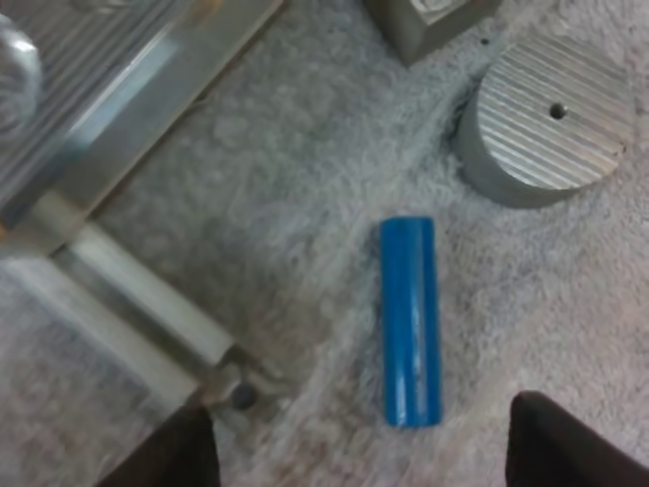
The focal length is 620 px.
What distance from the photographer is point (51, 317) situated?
20.2cm

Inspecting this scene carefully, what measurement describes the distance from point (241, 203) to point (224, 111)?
3.3 cm

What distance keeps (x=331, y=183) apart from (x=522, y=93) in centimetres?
6.7

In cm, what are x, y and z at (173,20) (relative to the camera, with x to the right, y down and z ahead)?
(-4.2, -6.0, 15.8)

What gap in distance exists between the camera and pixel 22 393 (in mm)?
198

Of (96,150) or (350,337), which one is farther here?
(350,337)

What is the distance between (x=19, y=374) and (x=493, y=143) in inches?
6.52

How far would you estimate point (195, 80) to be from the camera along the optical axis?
0.604 feet

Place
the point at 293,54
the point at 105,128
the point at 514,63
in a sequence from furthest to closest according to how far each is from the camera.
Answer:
the point at 293,54, the point at 514,63, the point at 105,128

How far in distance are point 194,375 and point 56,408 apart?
52 millimetres

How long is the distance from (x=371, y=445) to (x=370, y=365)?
0.025 metres

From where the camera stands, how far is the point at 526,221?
8.40 inches

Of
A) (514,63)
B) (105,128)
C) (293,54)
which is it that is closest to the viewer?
(105,128)

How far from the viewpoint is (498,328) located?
0.681 ft

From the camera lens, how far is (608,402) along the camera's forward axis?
0.678 feet

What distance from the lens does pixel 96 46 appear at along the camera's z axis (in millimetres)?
157

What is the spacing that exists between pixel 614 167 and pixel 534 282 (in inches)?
1.78

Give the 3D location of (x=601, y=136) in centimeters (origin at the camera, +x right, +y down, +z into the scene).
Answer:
(8.0, -3.6, 18.9)

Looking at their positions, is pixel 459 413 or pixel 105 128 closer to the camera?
pixel 105 128

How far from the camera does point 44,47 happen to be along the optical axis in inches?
6.13

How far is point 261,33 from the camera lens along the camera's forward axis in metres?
0.218

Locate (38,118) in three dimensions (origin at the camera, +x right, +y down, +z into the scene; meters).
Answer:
(-0.074, -0.034, 0.154)

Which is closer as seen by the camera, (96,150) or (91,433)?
(96,150)
